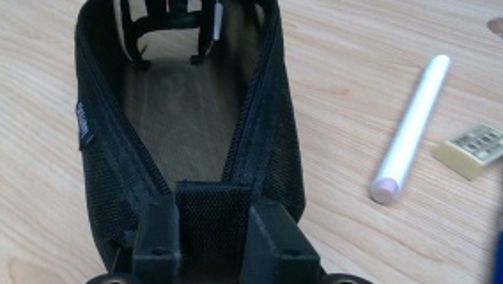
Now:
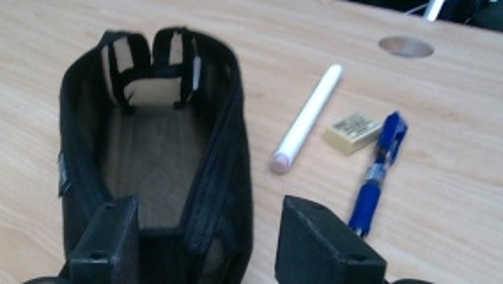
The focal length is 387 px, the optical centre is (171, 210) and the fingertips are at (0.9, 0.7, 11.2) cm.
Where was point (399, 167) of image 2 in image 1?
out of view
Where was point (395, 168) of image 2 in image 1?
out of view
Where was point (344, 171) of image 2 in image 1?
[468, 203]
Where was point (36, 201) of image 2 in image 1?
[70, 227]
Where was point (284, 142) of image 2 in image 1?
[387, 162]
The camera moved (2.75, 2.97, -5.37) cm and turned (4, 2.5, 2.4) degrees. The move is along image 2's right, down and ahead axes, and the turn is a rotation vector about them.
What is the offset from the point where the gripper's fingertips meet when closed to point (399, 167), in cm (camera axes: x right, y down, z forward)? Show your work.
In image 1: out of view, so can't triangulate
Depth by eye ≈ 25.5 cm
Right of the camera ≈ 15.2 cm
Down from the camera ≈ -2.9 cm
Offset = (right, down, depth) - fingertips = (15.2, -2.9, 25.5) - (0.9, 0.7, 11.2) = (14.3, -3.6, 14.3) cm
Would closing now pinch that exact spot? no
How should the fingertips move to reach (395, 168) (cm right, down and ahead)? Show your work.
In image 1: out of view, so can't triangulate
Depth by eye ≈ 25.4 cm
Right of the camera ≈ 14.9 cm
Down from the camera ≈ -2.8 cm
Offset = (right, down, depth) - fingertips = (14.9, -2.8, 25.4) - (0.9, 0.7, 11.2) = (14.0, -3.5, 14.2) cm
Would closing now pinch that exact spot? no
